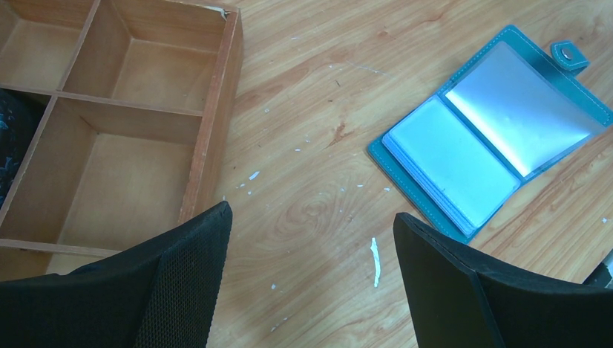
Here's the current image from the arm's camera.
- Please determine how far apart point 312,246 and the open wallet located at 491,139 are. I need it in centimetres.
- ~16.2 cm
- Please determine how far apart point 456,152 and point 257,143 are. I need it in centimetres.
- ~15.2 cm
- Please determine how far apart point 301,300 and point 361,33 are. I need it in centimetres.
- ~23.0 cm
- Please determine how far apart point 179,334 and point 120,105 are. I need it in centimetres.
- ~14.5 cm
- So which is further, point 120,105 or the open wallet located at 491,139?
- The open wallet located at 491,139
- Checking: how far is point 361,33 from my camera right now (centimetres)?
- ~28.9 cm
